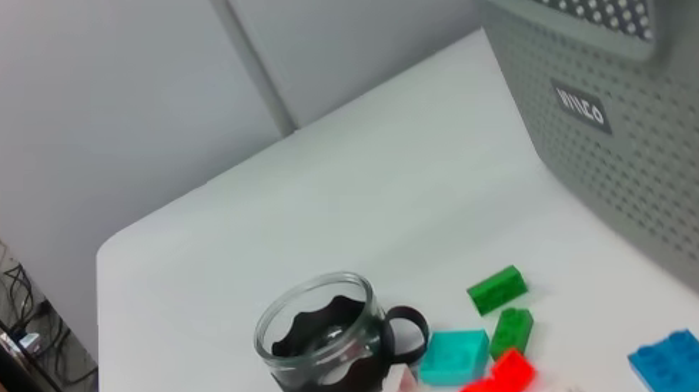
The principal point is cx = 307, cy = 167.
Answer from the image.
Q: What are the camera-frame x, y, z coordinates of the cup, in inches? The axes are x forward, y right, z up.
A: (20.1, 0.6, -3.2)
